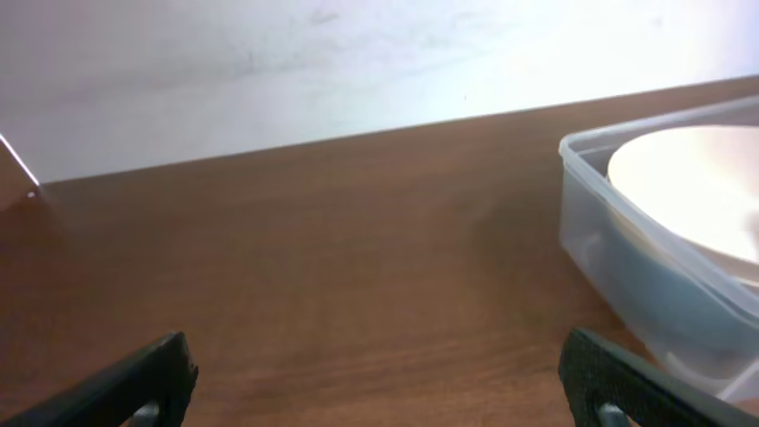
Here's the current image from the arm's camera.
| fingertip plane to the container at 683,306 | 0.100 m |
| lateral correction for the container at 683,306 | right |
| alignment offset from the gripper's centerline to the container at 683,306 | right: 0.172 m; down: 0.069 m |
